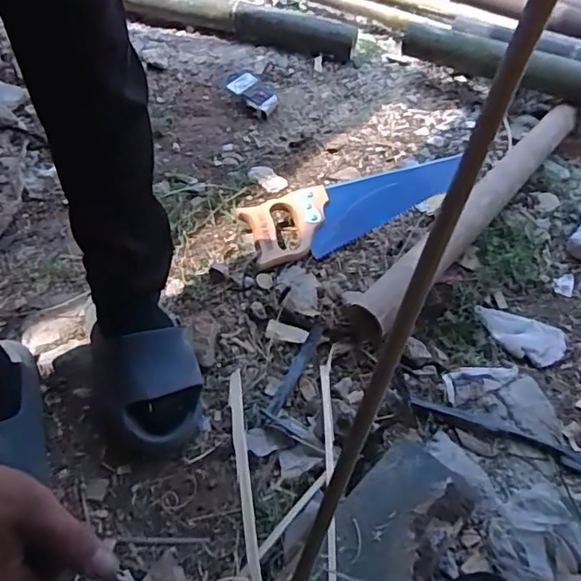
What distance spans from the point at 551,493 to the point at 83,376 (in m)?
0.605

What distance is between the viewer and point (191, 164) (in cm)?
107.4

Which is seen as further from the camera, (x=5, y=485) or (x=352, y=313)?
(x=352, y=313)

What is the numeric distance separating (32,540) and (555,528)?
0.549m

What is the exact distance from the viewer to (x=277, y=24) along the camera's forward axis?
1465 mm

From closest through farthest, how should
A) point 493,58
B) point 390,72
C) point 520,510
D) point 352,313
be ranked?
1. point 520,510
2. point 352,313
3. point 493,58
4. point 390,72

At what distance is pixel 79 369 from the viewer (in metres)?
0.722

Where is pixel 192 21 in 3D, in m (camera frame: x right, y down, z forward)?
(-0.252, -0.691, 1.389)

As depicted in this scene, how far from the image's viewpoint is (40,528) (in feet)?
1.139

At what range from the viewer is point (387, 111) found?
1.248 meters

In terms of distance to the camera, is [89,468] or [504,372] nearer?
[89,468]

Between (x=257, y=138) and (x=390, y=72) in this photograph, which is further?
(x=390, y=72)

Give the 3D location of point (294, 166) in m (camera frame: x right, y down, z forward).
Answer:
(0.009, -0.248, 1.085)

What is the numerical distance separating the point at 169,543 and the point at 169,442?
0.125 m

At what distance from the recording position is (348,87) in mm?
1303

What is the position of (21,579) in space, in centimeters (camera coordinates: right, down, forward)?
(-17.0, 18.3, 34.2)

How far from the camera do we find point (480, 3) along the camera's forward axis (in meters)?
1.519

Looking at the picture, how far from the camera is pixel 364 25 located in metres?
1.547

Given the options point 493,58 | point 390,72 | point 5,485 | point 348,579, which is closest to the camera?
point 5,485

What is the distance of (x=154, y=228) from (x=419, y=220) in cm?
49.5

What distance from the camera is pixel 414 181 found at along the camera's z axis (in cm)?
103.9

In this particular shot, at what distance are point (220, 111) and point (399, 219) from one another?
1.600 ft

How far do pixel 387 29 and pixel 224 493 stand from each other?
1.377 m
